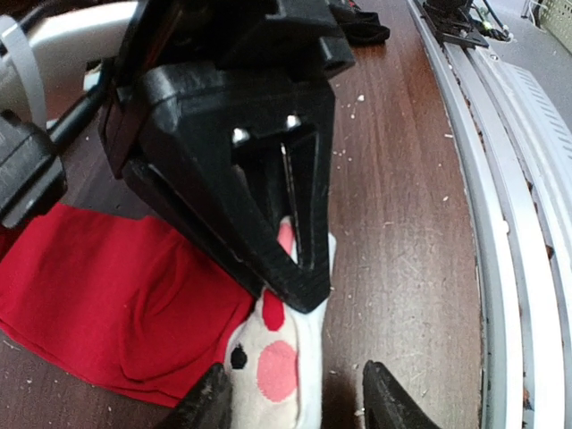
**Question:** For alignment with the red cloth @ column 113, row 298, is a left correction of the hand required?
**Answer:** yes

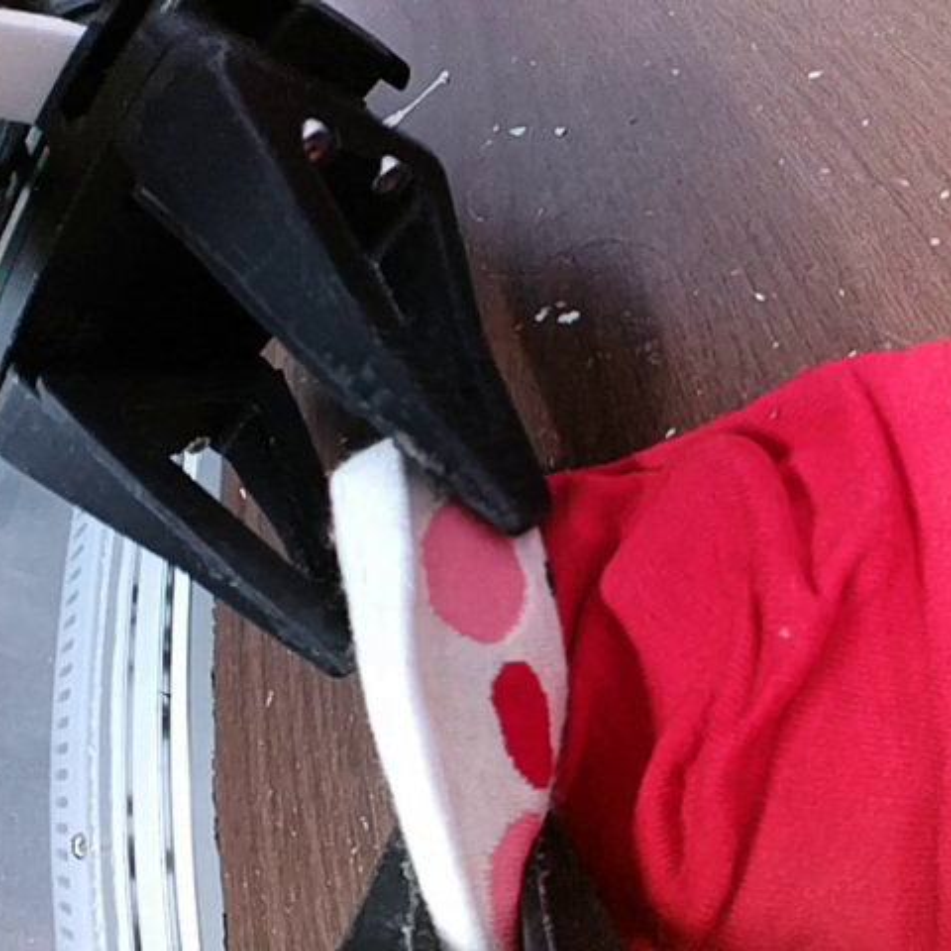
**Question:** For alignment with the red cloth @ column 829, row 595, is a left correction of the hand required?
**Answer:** no

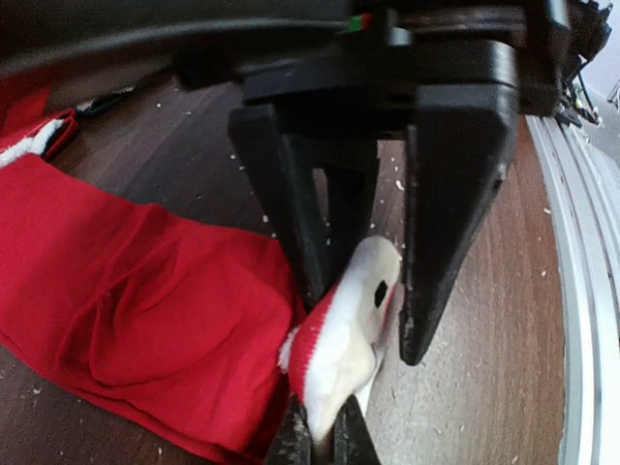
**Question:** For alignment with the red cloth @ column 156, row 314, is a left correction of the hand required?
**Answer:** yes

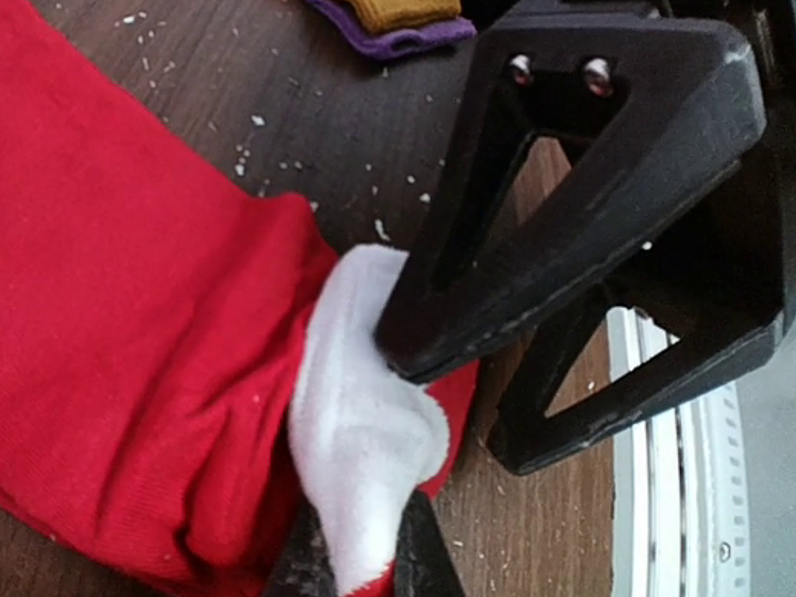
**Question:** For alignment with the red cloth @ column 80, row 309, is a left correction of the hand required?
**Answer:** yes

